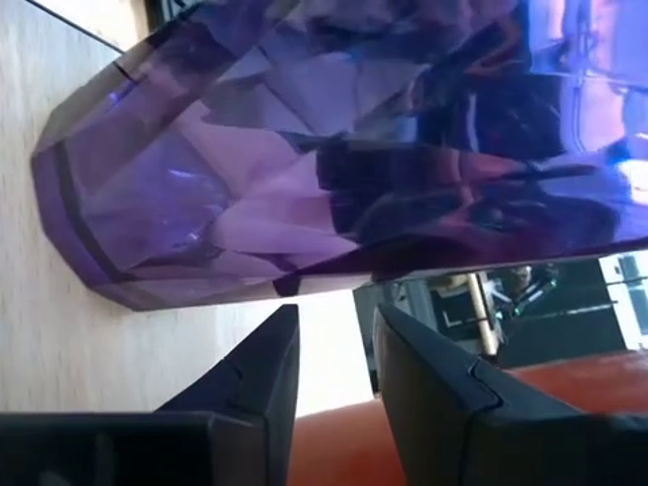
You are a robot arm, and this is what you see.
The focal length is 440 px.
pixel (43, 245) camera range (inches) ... 3.8
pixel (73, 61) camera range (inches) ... 4.6
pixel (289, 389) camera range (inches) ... 3.1
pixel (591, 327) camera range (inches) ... 67.9
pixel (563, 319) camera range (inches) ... 69.8
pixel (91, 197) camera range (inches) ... 3.6
